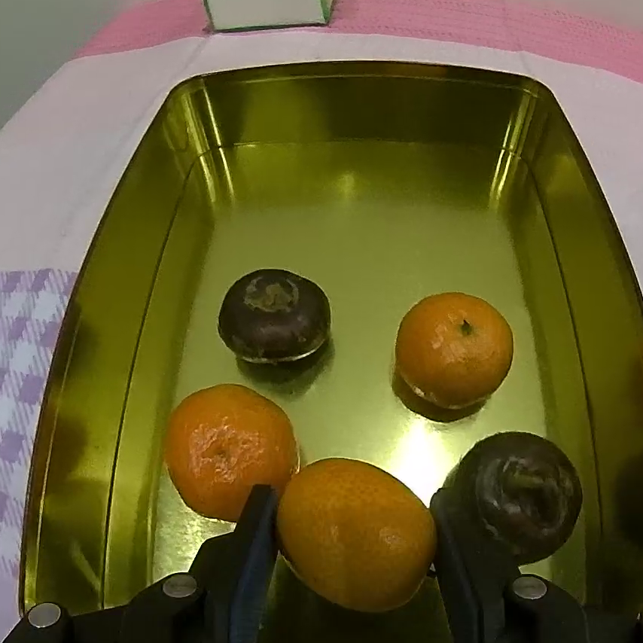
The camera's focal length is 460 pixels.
In the wrist camera image, does the dark brown fruit @ (272, 318) need to be moved right or left to be at the gold metal tray @ (389, 182)?
=> Right
Is the dark brown fruit @ (272, 318) narrow enough for the robot's fingers, which open to 8 cm? Reply YES or NO.
=> YES
To get the orange @ (356, 535) over to the gold metal tray @ (389, 182), would it have to move closer to the camera or farther from the camera?
=> Farther
Thinking about the dark brown fruit @ (272, 318), would the orange @ (356, 535) need to go farther away from the camera or closer to the camera to end up in the same spot?
=> Farther
